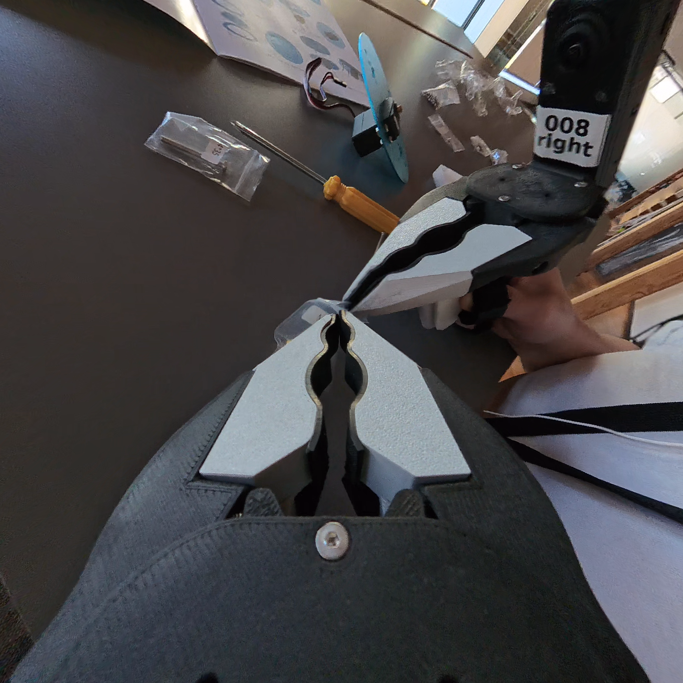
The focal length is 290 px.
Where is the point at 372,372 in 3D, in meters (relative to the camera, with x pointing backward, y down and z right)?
(-0.094, 0.010, 0.010)

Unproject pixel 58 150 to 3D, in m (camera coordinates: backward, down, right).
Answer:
(-0.139, -0.093, -0.137)

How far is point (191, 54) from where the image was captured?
0.214 m

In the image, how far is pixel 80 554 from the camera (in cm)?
9.3

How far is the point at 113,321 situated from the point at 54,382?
30 millimetres

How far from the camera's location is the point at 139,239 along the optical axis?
14.2cm

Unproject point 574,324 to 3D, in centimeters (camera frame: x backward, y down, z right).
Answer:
(-22.6, -1.3, 18.3)

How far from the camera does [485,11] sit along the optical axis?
439.2 cm

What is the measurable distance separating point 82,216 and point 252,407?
13.2 centimetres

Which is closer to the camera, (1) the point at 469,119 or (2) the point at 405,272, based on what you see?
(2) the point at 405,272

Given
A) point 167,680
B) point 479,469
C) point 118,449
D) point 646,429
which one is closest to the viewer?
point 167,680

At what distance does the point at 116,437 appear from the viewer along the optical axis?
109mm

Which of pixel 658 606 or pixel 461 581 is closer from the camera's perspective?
pixel 461 581

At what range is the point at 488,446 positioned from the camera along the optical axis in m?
0.071

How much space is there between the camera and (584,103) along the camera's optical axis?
5.64 inches

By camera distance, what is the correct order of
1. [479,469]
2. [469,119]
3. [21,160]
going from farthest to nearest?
1. [469,119]
2. [21,160]
3. [479,469]

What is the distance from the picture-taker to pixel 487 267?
14.2 cm

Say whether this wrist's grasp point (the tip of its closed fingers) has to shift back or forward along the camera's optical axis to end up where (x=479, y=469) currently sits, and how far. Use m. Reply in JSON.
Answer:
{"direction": "back", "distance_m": 0.087}

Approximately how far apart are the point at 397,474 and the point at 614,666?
0.039 m

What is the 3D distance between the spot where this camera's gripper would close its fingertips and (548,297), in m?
0.157

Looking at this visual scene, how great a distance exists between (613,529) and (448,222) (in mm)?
178

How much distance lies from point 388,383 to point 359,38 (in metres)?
0.284

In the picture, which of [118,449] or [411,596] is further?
[118,449]

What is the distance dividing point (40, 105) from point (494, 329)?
0.322m

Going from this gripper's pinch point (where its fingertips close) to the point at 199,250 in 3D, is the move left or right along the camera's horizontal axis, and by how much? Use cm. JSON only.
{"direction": "left", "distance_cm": 7.7}

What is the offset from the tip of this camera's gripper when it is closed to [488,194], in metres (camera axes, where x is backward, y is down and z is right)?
(-0.020, -0.074, 0.089)

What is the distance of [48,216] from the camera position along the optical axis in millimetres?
126
